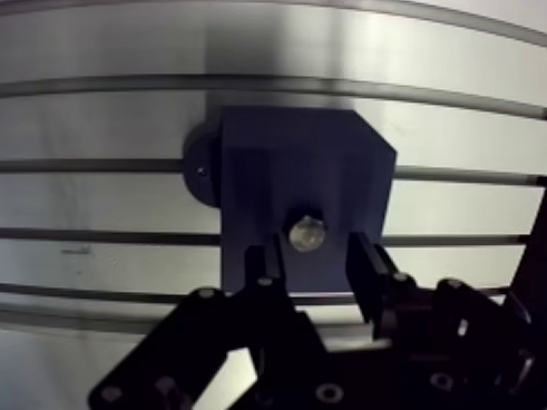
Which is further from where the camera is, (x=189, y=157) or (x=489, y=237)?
(x=489, y=237)

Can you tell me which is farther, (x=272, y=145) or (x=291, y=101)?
(x=291, y=101)

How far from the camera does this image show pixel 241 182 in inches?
6.83

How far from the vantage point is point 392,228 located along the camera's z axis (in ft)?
0.912

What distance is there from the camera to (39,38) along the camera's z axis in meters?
0.201

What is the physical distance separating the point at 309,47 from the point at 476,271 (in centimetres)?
21.1

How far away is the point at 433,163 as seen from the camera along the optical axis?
0.259m

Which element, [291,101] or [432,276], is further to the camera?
[432,276]

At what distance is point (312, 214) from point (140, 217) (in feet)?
0.412

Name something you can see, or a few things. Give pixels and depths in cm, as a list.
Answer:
- slotted aluminium table (48, 128): 22.6 cm
- blue block (304, 173): 17.4 cm

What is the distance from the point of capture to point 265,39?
0.712ft

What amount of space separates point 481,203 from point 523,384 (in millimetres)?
201

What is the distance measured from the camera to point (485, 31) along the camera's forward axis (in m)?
0.224

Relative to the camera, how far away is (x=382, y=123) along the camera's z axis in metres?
0.244

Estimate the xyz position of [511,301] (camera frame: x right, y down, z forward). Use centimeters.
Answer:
(21.3, 8.4, 33.0)

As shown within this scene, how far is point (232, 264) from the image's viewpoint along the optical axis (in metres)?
0.190

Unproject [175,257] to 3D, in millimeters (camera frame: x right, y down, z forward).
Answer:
(-64, 35, 274)

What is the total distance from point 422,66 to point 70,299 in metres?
0.286
